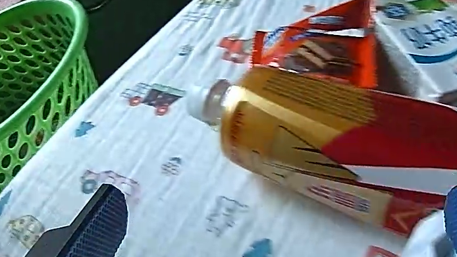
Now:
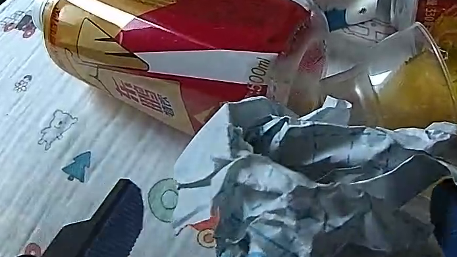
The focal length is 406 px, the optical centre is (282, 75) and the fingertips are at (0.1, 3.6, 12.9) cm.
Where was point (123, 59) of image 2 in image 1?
[329, 169]
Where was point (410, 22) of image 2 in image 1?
out of view
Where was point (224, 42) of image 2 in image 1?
[429, 160]
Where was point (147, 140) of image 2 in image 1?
[325, 227]
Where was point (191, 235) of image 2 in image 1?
out of view
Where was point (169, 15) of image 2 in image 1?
[374, 132]
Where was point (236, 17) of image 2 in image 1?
[433, 136]
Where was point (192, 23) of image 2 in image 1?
[397, 141]
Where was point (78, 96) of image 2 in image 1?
[240, 183]
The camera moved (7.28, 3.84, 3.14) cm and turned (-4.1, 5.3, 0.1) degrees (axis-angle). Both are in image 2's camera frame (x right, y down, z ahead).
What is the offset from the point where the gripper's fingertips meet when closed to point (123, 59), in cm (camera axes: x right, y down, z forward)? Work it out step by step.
Match in image 1: (329, 169)
Lens distortion: small
With the camera's turn undone = (329, 169) rotated by (4.1, -5.3, -0.1) degrees = (291, 138)
Parallax in x = 291 - 123 = 168 px
Pixels from centre = 291 - 282 = 9 px
Depth = (focal length * move right - pixels from centre * move ahead) / parallax = (406 * 7.28 - 9 * 3.14) / 168 = (2955.68 - 28.26) / 168 = 2927.42 / 168 = 17.4 cm
Right of the camera: about -7.2 cm
Down from the camera: about -0.7 cm
From the fingertips = (right, down, depth) - fingertips = (-7.2, -0.7, 17.4) - (0.1, 3.6, 12.9) = (-7.3, -4.3, 4.5) cm
Would closing now pinch that exact spot? no
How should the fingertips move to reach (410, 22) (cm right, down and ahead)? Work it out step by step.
Match in image 1: out of view, so can't triangulate
Depth: about 19.9 cm
Right of the camera: about 6.5 cm
Down from the camera: about -2.7 cm
From the fingertips = (right, down, depth) - fingertips = (6.5, -2.7, 19.9) - (0.1, 3.6, 12.9) = (6.4, -6.3, 7.0) cm
Would closing now pinch that exact spot? no
